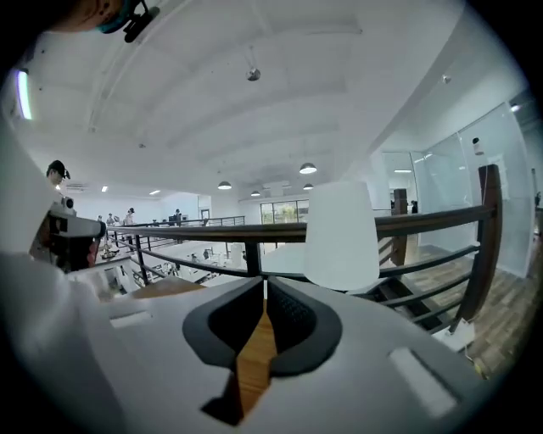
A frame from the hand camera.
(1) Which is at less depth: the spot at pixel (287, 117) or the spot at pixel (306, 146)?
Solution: spot at pixel (287, 117)
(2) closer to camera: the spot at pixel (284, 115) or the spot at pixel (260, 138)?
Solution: spot at pixel (284, 115)
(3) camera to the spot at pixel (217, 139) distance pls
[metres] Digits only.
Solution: 3.54
